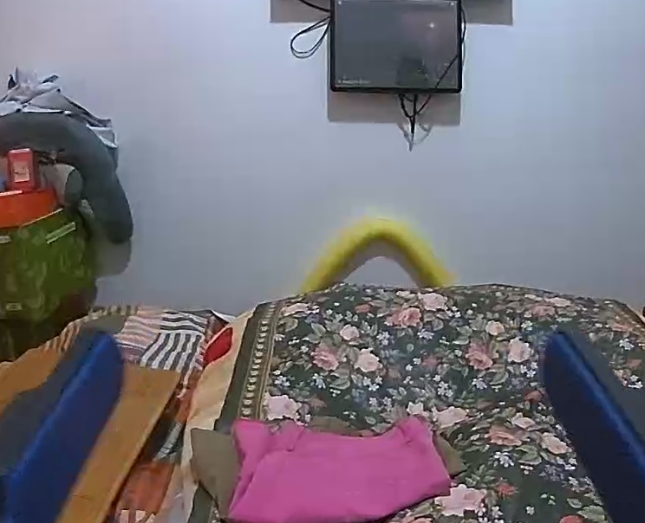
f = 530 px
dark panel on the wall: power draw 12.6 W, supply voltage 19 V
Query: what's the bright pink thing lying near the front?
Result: It's a folded piece of clothing.
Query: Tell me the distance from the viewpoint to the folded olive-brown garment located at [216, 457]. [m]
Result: 0.63
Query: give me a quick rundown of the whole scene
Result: A surface covered in dark floral fabric sits against a pale wall, with a pink garment on top of an olive-brown one near the front. A black panel with dangling cables is mounted on the wall, and a yellow arched object is behind the floral fabric. On the left there's a patterned cloth, a flat brown piece and a pile of items including a green bag-like thing, and blue gripper fingers show at both sides.
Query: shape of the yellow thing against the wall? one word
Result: Arch
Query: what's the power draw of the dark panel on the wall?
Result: The dark panel on the wall draws 12.6 W.
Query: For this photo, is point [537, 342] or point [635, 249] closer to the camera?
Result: point [537, 342]
